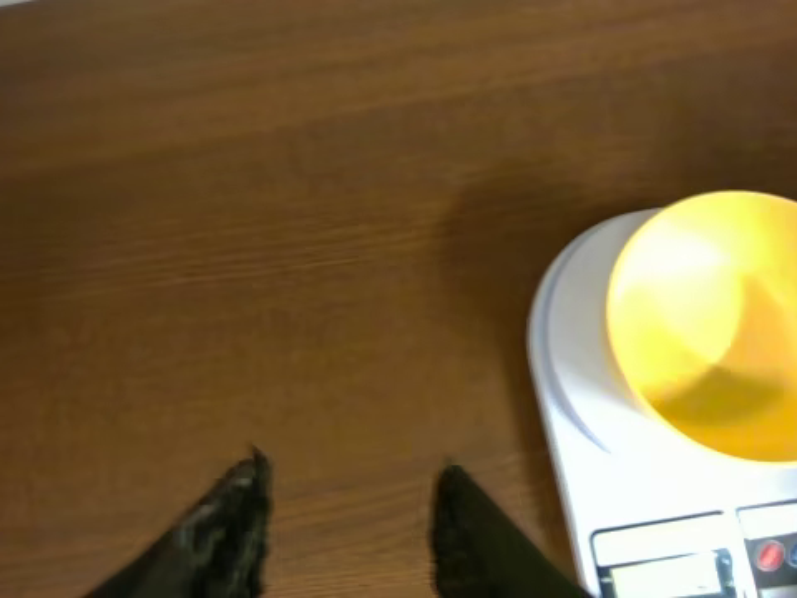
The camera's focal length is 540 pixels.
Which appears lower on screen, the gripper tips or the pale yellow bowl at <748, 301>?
the gripper tips
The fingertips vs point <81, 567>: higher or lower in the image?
higher
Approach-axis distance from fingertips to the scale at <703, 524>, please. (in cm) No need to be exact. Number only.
12
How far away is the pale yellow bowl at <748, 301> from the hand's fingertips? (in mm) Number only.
265
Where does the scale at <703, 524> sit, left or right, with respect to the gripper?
right
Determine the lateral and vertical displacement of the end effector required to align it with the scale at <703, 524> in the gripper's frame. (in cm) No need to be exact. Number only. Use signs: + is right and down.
17, 15
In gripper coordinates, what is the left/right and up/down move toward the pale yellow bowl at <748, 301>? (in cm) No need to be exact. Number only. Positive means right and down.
20, 5
